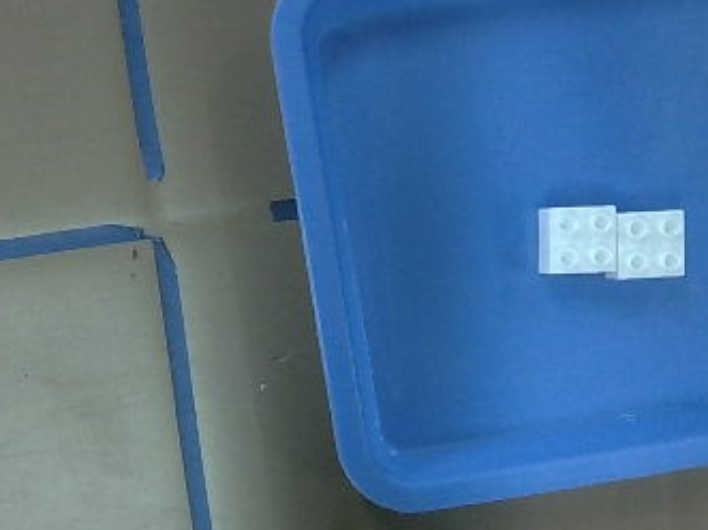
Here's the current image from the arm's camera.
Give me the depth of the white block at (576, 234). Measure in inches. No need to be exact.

19 inches

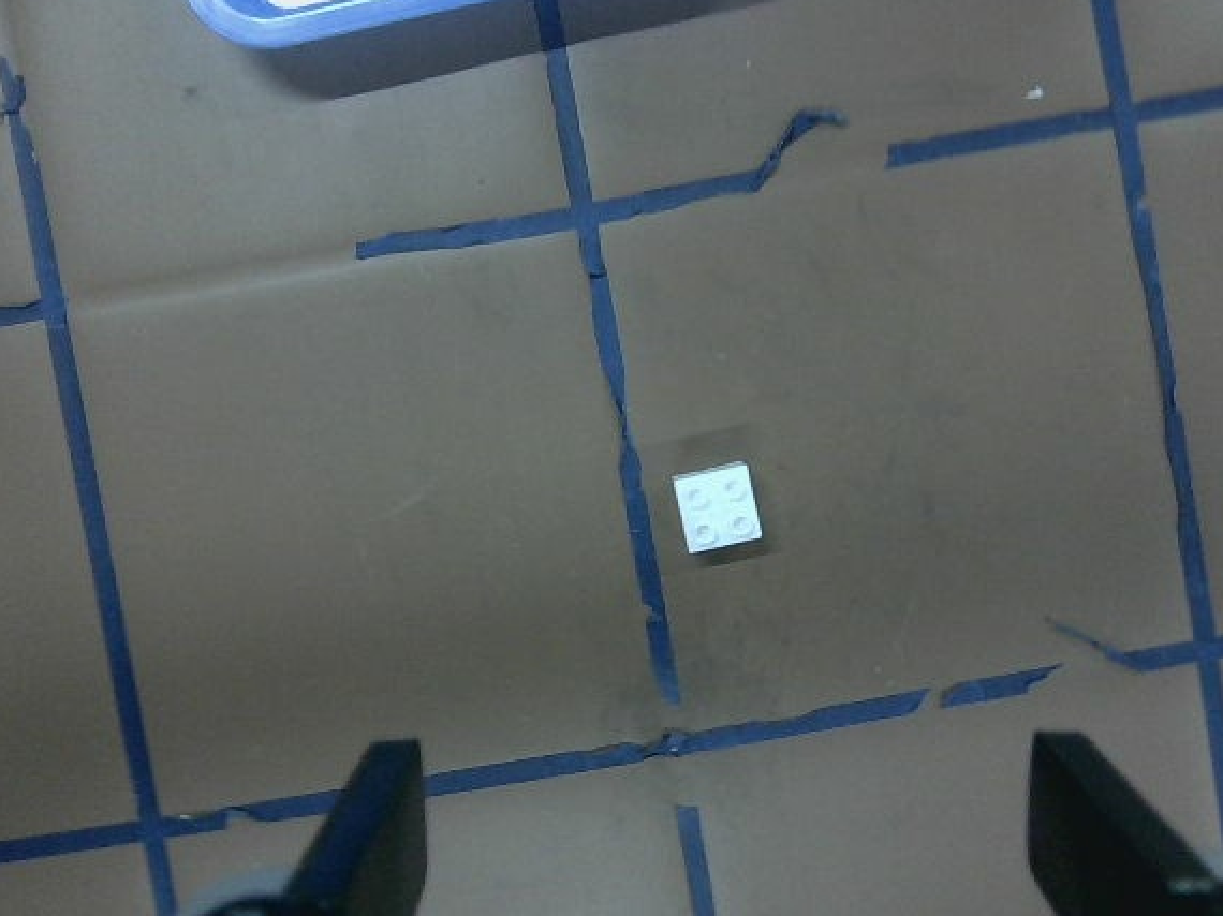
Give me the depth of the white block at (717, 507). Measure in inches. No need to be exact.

16 inches

